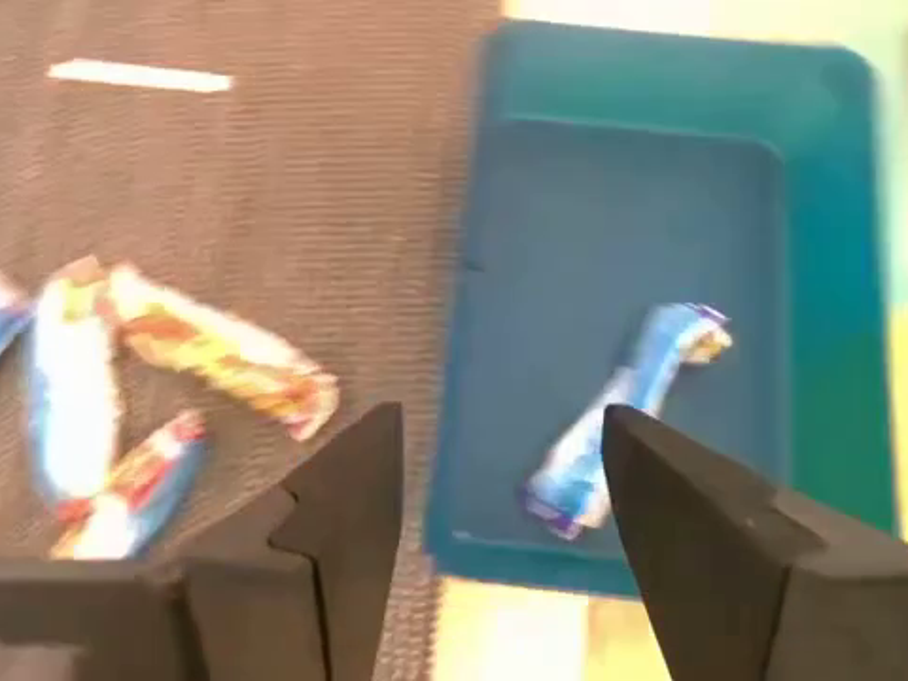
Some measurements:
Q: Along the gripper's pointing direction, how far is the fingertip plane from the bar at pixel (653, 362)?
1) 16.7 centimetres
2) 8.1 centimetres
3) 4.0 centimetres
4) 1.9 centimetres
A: 1) 16.7 centimetres
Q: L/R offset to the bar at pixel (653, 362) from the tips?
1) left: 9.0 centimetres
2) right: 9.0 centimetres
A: 2) right: 9.0 centimetres
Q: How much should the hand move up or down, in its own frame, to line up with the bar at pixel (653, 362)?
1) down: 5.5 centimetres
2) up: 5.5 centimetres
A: 1) down: 5.5 centimetres
